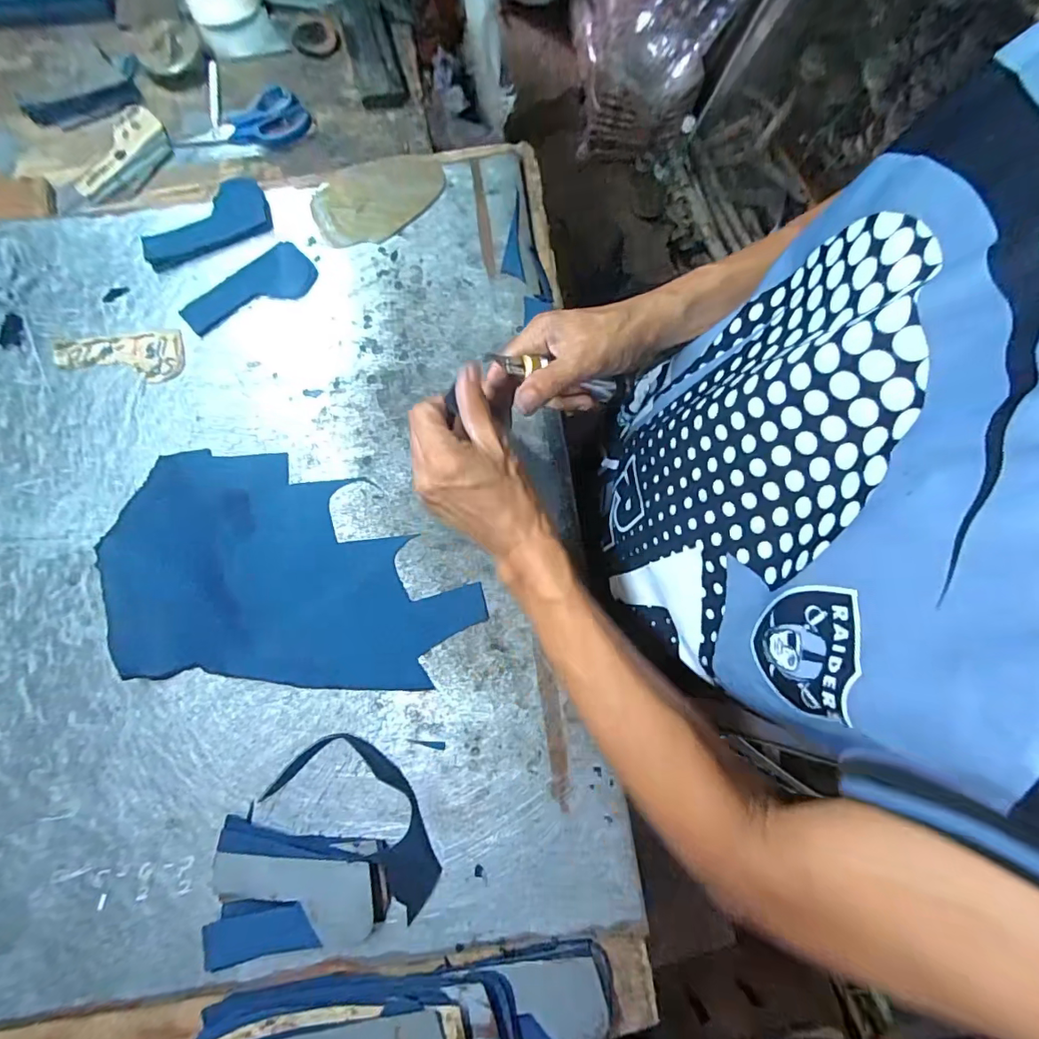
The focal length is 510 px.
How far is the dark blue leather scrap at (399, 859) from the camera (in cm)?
44.0
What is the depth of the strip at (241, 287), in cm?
53.2
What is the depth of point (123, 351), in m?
0.52
